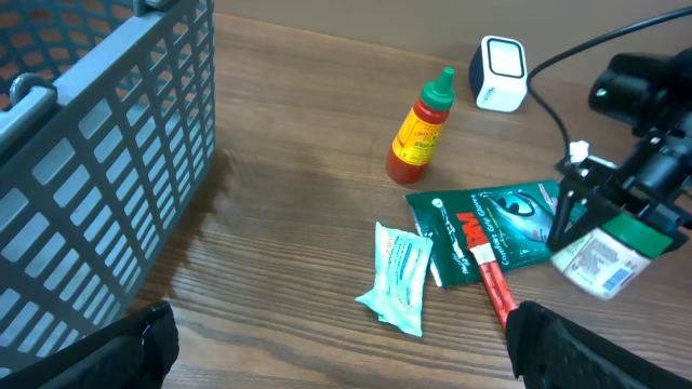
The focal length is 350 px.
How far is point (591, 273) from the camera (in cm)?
34.2
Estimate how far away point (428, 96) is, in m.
0.417
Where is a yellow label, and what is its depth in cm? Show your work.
Position in the image: (416, 138)
Edge pixels: (399, 130), (434, 148)
Apparent size = √((434 - 399)² + (148 - 130)²) = 39 px
Actual size ≈ 5.2 cm
Distance from the camera = focal length · actual size / apparent size = 350 · 5.2 / 39 = 46.7 cm
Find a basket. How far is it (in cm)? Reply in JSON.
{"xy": [106, 61], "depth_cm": 18.7}
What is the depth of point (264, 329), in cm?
37.7
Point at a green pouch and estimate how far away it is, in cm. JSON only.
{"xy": [513, 209], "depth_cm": 51.9}
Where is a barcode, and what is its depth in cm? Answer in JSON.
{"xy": [623, 273], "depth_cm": 33.2}
